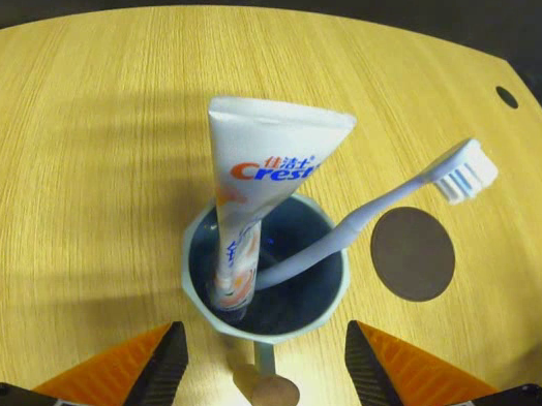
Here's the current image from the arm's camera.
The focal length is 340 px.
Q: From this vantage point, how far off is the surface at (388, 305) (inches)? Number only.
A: 10.5
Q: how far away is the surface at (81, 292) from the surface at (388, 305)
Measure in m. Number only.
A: 0.257
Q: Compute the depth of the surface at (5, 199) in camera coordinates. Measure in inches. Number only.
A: 9.2
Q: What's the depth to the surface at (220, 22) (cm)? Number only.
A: 37.6
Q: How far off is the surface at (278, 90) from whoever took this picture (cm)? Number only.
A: 34.2
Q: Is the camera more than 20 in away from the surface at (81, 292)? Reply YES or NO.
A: NO
